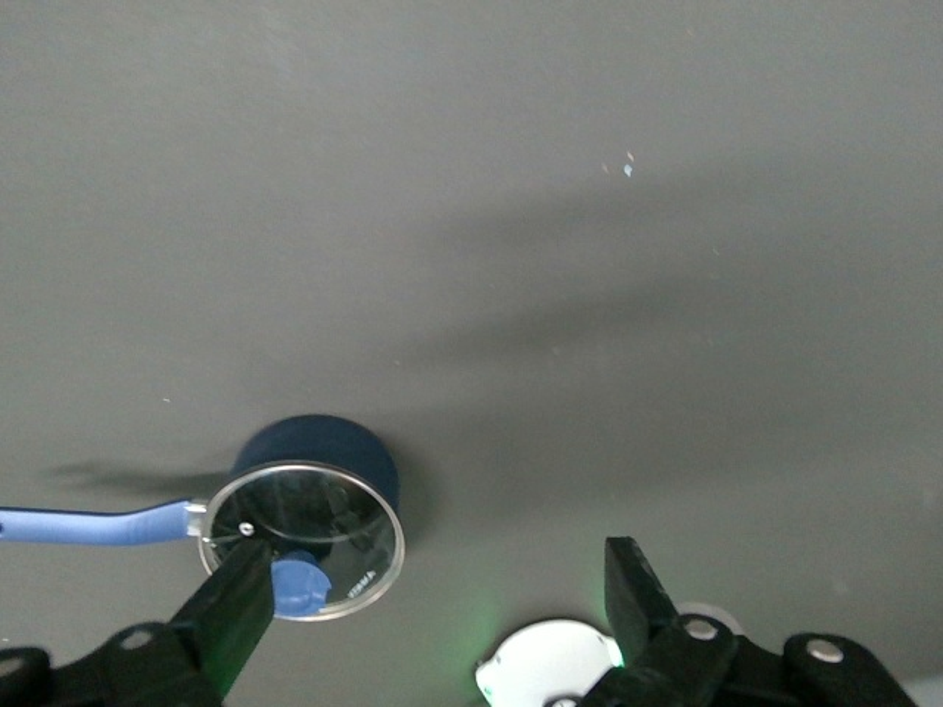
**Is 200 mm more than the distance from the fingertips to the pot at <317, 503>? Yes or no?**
no

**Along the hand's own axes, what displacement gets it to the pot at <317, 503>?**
left: 123 mm, down: 85 mm and forward: 308 mm

